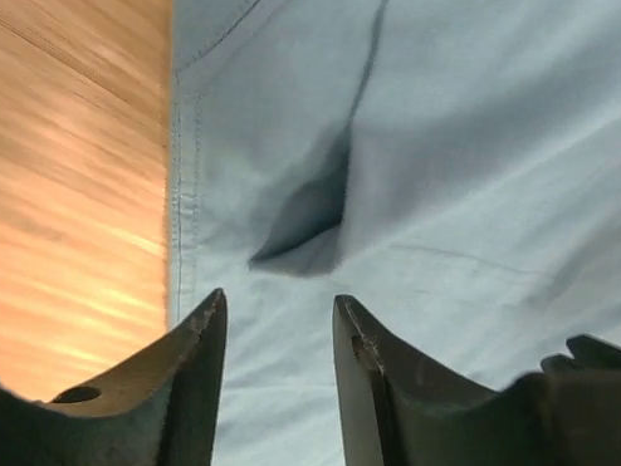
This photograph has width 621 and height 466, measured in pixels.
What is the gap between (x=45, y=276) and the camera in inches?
6.79

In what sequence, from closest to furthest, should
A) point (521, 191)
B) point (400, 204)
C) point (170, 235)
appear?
1. point (170, 235)
2. point (400, 204)
3. point (521, 191)

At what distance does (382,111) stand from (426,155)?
3.0cm

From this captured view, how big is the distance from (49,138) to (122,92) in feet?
0.086

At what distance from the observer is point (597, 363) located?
0.821 feet

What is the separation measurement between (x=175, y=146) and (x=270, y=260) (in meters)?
0.065

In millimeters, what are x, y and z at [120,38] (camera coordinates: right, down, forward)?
(-52, -54, 134)

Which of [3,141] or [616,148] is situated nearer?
[3,141]

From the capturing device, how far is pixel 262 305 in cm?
21.8

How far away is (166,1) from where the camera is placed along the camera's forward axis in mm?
133

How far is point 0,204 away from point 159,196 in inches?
1.91

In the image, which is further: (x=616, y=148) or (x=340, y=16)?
(x=616, y=148)

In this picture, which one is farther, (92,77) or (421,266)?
(421,266)

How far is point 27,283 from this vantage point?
0.562 ft

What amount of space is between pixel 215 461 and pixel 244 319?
11.9 centimetres

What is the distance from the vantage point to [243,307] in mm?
215

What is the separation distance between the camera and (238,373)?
24.1 cm

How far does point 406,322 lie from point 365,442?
0.174 meters

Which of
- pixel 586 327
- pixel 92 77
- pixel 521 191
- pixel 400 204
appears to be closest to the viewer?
pixel 92 77

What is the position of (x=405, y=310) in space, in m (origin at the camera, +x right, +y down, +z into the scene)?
(0.048, 0.040, 0.254)

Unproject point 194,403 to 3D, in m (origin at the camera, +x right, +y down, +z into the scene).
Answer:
(-0.022, 0.032, 0.090)

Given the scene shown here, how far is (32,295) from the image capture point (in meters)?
0.175

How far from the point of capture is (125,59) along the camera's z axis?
0.138 m
